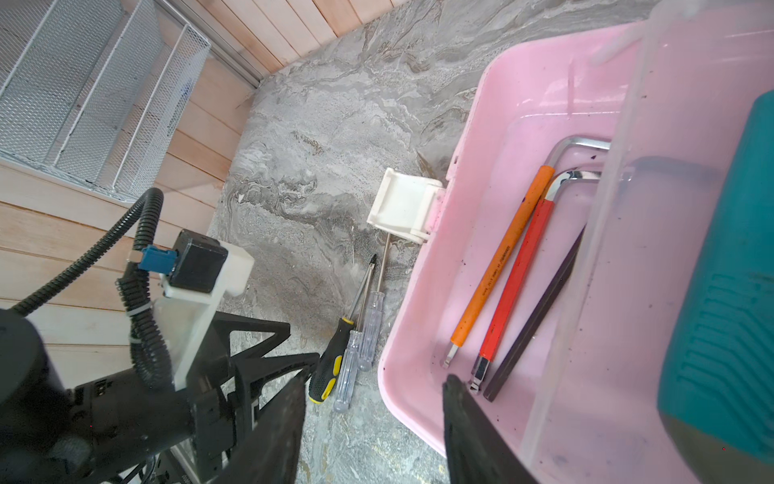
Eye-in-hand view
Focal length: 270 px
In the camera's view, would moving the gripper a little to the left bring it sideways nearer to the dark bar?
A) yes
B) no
B)
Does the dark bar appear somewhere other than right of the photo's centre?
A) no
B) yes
A)
